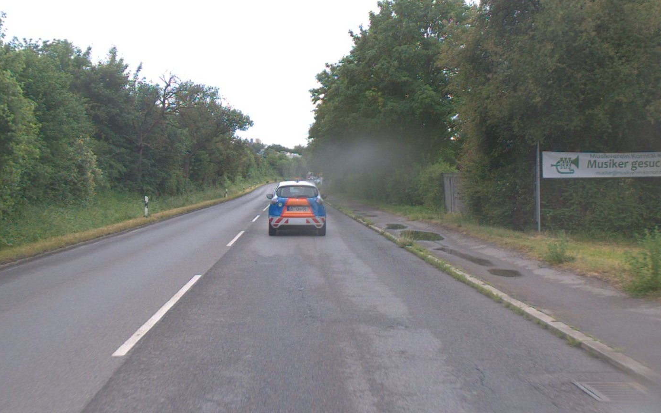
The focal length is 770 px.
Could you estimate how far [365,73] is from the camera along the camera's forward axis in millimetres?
48223

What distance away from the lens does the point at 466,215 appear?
2847 cm

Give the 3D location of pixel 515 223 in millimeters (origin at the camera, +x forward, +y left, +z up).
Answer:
(22855, -5462, -473)

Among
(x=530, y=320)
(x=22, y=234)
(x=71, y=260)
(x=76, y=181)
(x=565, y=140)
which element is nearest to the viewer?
(x=530, y=320)

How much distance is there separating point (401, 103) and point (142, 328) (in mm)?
39138

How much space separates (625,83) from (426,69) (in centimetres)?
2745

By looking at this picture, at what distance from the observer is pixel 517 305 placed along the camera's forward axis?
993 cm

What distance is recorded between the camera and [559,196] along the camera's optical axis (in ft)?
70.4

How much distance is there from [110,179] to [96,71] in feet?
21.9

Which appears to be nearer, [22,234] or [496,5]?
[496,5]

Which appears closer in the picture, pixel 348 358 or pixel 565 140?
pixel 348 358

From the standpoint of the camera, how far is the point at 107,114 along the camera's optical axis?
4694 centimetres

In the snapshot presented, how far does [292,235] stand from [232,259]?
7.72 metres

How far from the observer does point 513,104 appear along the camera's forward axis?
20441 mm

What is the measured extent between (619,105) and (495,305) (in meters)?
11.8

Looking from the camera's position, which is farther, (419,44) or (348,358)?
(419,44)

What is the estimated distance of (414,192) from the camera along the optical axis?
39920 mm

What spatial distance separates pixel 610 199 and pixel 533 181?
2.19 metres

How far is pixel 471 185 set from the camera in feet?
80.5

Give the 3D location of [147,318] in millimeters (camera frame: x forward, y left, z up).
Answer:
(8999, 2148, -1252)

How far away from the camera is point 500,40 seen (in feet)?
69.6

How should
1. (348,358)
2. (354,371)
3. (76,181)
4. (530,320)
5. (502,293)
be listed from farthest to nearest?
(76,181)
(502,293)
(530,320)
(348,358)
(354,371)

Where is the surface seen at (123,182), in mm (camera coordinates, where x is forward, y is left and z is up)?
(48611, 13234, 1421)
